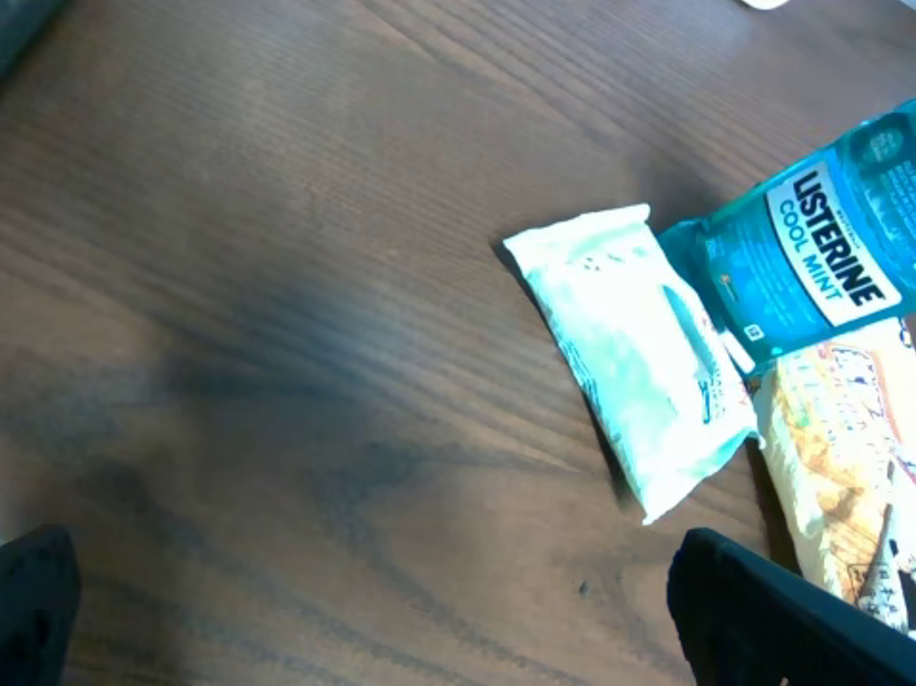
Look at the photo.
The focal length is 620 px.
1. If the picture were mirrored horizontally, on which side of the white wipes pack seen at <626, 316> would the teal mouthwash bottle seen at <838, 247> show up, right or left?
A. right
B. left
B
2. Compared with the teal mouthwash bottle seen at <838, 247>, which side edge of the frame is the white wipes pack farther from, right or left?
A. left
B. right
B
